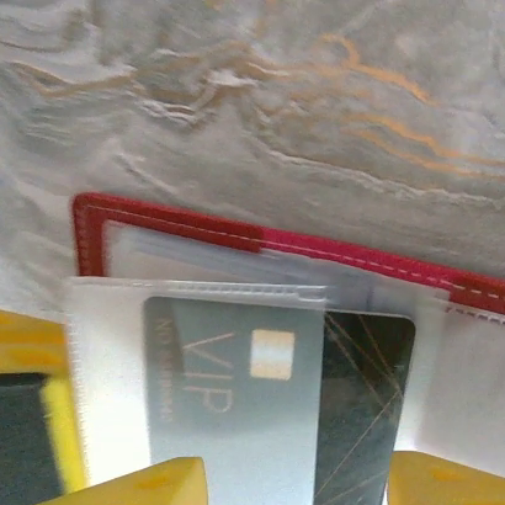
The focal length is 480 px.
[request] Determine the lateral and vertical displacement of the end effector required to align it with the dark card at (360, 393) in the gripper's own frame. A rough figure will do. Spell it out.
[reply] thirteen millimetres to the right, nine millimetres up
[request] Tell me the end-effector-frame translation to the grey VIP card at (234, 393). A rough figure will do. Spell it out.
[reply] fourteen millimetres to the left, six millimetres up, eighteen millimetres forward
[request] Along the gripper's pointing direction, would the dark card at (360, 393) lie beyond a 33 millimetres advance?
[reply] no
